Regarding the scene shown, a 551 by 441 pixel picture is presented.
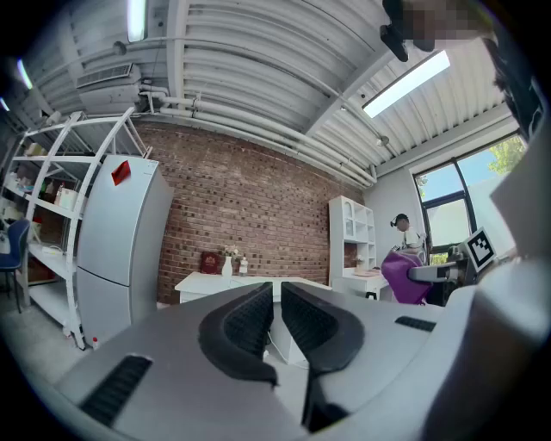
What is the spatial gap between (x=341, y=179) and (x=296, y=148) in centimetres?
127.5

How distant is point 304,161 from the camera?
209.3 cm

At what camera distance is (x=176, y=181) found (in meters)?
1.242

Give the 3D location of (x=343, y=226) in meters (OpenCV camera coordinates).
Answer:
(0.954, 0.102, 1.683)

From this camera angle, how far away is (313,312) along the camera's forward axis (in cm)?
6.6

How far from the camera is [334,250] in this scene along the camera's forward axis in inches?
68.51

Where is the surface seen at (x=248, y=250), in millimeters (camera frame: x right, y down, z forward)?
(-298, 358, 1432)

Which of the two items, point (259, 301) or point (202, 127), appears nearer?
point (259, 301)

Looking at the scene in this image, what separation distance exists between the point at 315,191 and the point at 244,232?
1.315 m

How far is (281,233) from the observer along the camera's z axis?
1.638 m

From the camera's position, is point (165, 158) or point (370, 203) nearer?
point (165, 158)

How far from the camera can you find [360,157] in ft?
7.227

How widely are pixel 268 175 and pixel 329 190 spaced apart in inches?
45.80

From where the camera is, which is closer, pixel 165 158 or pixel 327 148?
pixel 165 158

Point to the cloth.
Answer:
(401, 276)

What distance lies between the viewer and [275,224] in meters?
1.630

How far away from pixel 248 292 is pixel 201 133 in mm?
2102

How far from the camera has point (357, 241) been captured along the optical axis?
179.1cm
